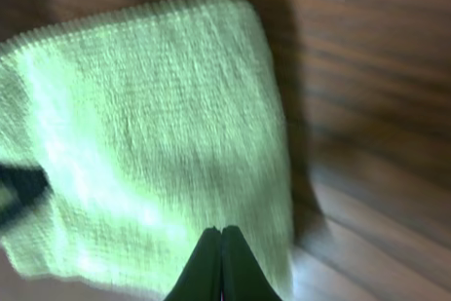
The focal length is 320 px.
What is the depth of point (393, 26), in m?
0.10
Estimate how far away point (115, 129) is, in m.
0.14
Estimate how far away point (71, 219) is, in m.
0.16
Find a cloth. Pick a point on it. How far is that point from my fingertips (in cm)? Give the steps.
Where the fingertips would meet: at (216, 250), depth: about 9.5 cm
Cloth: at (121, 99), depth: about 13.5 cm
Ahead = object depth - fingertip depth = 13.5 - 9.5 = 4.0 cm
Right of the fingertips: about -4.1 cm
Down from the fingertips: about -4.9 cm
Distance = sqrt(ahead^2 + right^2 + down^2) = sqrt(4.0^2 + (-4.1)^2 + (-4.9)^2) = 7.5 cm
